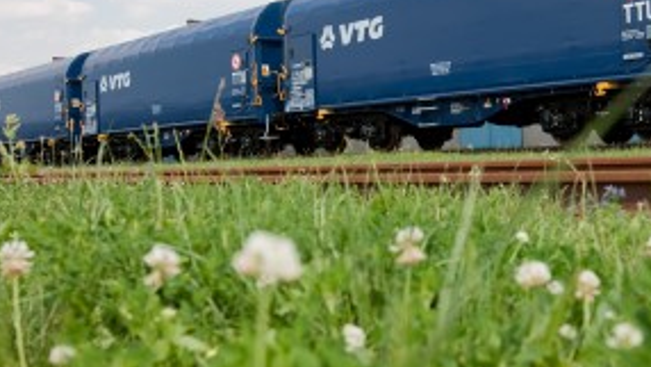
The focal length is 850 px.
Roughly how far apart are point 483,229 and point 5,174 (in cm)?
561

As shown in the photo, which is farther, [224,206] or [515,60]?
[515,60]

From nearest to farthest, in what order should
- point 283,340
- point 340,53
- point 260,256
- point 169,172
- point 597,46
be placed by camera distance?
point 260,256, point 283,340, point 169,172, point 597,46, point 340,53

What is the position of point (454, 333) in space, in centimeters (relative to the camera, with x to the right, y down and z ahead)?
(35, 40, 233)

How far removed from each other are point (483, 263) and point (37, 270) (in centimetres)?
171

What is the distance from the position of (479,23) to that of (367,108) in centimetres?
334

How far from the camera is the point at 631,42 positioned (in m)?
11.4

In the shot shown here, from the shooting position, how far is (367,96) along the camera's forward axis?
629 inches

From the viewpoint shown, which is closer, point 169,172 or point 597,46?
point 169,172

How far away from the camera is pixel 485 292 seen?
2688 mm

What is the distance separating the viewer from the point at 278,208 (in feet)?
13.9

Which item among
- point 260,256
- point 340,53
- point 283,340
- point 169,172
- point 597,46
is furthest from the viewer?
point 340,53

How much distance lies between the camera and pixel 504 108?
1360 cm

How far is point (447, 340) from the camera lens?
2.24 metres

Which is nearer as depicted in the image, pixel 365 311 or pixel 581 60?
pixel 365 311

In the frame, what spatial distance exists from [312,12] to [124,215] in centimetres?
1403

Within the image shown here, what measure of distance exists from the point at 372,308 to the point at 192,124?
18.2m

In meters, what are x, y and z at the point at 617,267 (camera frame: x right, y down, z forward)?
(0.97, 0.28, 2.76)

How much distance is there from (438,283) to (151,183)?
2917mm

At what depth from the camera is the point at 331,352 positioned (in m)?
1.86

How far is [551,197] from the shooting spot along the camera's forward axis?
622cm

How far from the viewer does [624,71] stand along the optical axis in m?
11.6

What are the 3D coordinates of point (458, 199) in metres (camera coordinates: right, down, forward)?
(0.84, 0.10, 5.26)
